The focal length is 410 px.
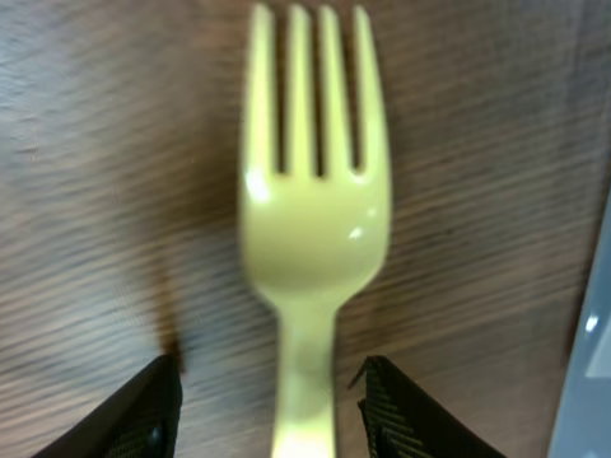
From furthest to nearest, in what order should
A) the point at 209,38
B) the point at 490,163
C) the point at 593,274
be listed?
the point at 593,274
the point at 490,163
the point at 209,38

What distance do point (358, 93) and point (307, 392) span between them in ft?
0.239

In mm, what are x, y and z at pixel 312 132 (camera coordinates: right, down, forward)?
(1, -16, 71)

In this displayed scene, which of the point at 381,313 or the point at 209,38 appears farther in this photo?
the point at 381,313

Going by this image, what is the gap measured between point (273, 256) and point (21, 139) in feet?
0.157

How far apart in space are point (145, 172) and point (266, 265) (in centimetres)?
2.8

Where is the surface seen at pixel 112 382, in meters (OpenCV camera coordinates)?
(-0.047, 0.037, 0.097)

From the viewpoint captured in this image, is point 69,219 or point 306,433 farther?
point 306,433

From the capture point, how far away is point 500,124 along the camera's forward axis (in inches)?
3.16

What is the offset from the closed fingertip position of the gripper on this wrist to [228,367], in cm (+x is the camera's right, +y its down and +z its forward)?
(-1.1, 0.0, 0.6)

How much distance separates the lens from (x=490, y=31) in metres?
0.071

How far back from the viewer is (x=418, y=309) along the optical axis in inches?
4.01

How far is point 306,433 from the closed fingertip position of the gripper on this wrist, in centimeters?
2.8

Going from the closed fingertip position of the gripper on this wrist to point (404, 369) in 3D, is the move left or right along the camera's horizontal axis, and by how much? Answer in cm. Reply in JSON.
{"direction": "right", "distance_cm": 3.4}

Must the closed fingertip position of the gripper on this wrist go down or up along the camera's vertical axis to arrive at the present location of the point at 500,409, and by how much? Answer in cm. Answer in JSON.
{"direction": "down", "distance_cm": 2.1}

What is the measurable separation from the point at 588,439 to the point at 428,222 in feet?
0.389

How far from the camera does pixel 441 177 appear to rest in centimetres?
8.4

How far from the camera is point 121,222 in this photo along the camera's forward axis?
7.7cm

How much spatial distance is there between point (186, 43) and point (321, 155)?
28mm

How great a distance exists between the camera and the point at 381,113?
0.235 ft

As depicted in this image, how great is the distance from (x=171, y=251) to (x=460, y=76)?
2.48 inches

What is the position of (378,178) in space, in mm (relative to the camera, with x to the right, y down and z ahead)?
(13, -9, 76)

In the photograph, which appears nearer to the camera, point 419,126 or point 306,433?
point 419,126

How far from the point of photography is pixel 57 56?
0.061 m

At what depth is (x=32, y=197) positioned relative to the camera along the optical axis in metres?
0.071

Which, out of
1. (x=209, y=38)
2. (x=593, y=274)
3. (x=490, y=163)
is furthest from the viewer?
(x=593, y=274)

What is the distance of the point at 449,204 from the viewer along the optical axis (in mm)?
88
